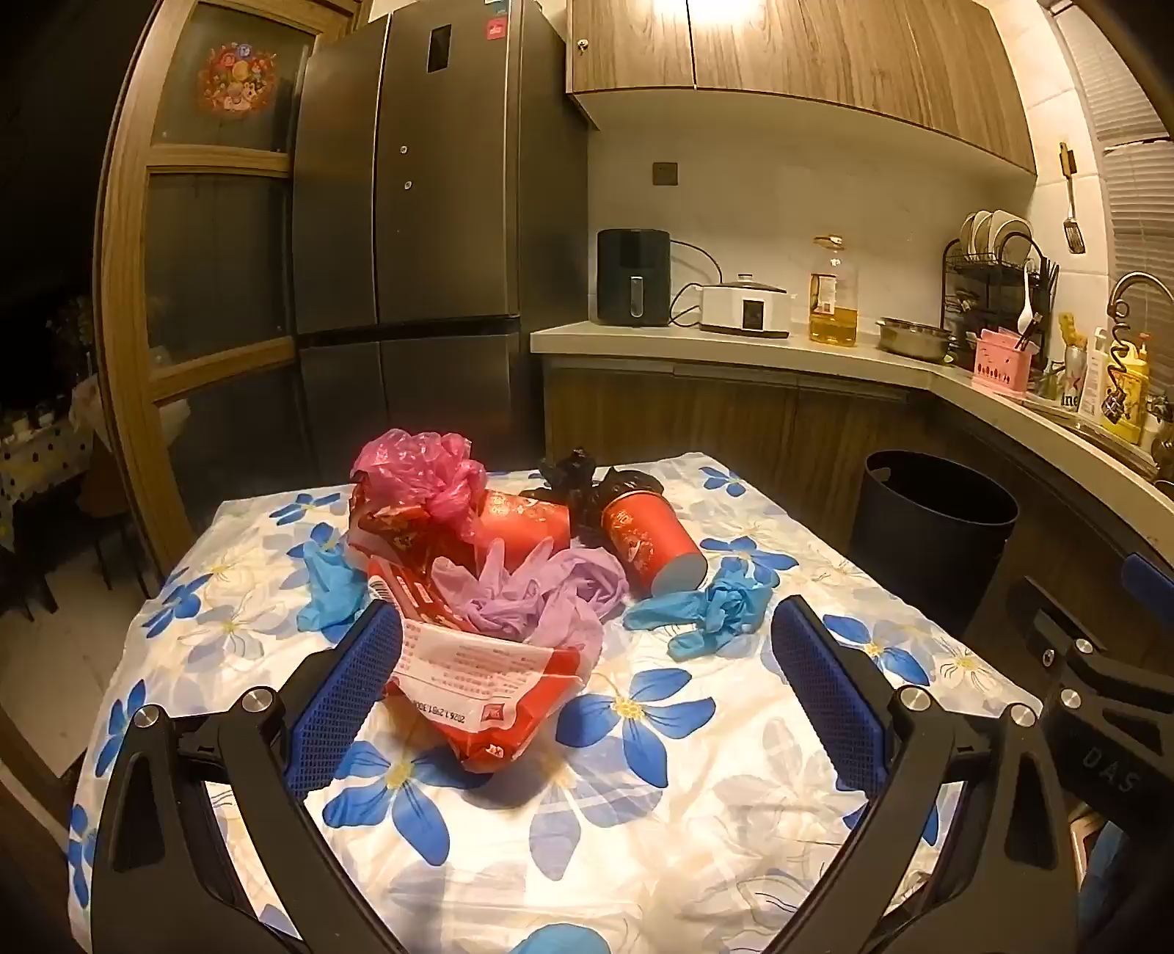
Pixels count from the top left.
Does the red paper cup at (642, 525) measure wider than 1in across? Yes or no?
Yes
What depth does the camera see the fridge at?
Roughly 34.4in
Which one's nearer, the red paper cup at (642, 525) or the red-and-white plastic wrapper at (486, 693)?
The red-and-white plastic wrapper
